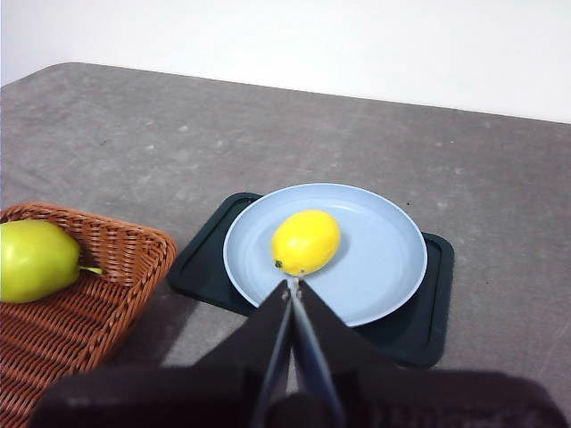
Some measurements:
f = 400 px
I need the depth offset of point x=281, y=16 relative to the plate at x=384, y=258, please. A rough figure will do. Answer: About 11 inches further away.
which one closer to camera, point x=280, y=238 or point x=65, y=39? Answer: Should be point x=280, y=238.
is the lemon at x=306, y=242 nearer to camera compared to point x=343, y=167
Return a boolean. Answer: True
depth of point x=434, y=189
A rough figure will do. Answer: The camera is 20 inches from point x=434, y=189.
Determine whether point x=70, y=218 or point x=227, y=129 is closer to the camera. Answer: It looks like point x=70, y=218 is nearer.
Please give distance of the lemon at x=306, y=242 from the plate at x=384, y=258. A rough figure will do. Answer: The distance is about 4 inches.
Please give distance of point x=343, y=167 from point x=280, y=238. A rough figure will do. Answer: Roughly 9 inches in a straight line.
